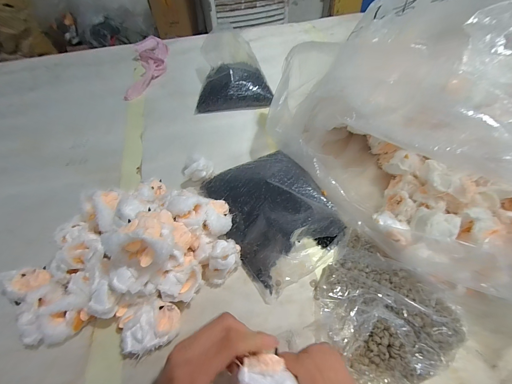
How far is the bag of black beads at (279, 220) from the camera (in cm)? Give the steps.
Opposite edges: (206, 180), (278, 296)
Actual span ≈ 22.1 cm
Apparent span = √((278 − 206)² + (296 − 180)²) = 137 px
Focal length ≈ 230 px
Depth = focal length × actual span ÷ apparent span = 230 × 22.1 ÷ 137 = 37.1 cm
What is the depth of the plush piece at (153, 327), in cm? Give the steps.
Opposite edges: (118, 326), (180, 326)
Actual span ≈ 7.6 cm
Apparent span = 180 − 118 = 62 px
Depth = focal length × actual span ÷ apparent span = 230 × 7.6 ÷ 62 = 28.2 cm
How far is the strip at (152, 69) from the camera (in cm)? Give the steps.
Opposite edges: (150, 36), (137, 97)
Actual span ≈ 18.8 cm
Apparent span = √((150 − 137)² + (97 − 36)²) = 62 px
Depth = focal length × actual span ÷ apparent span = 230 × 18.8 ÷ 62 = 69.7 cm
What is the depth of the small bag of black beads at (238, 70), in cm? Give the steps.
Opposite edges: (229, 27), (229, 111)
Actual span ≈ 22.1 cm
Apparent span = 111 − 27 = 84 px
Depth = focal length × actual span ÷ apparent span = 230 × 22.1 ÷ 84 = 60.5 cm
